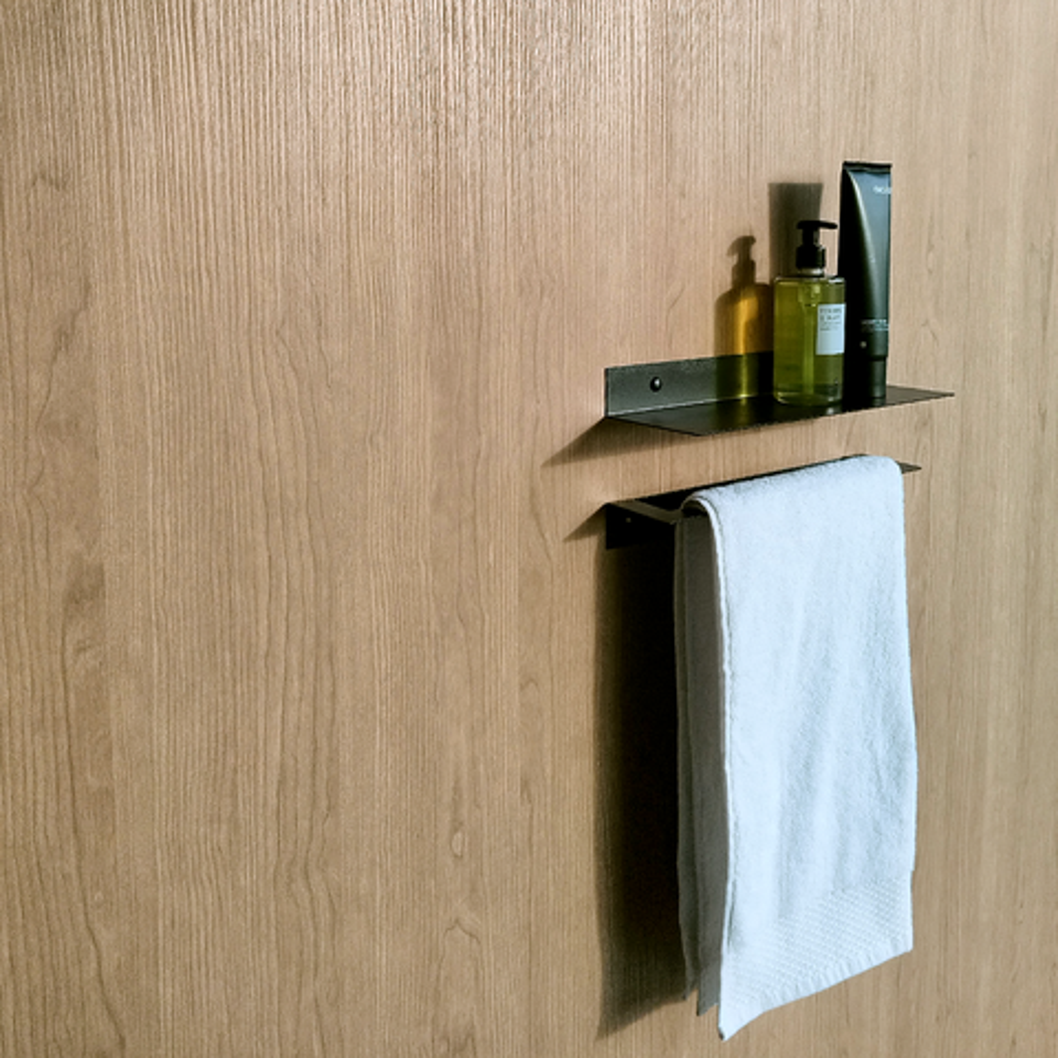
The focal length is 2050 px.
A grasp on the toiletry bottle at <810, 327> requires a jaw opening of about 0.2 ft.
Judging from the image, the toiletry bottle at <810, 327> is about 0.5 ft long.
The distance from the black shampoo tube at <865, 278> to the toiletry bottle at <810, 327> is 0.2 ft.
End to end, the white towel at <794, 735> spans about 1.5 ft.
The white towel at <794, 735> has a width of 0.7 ft.
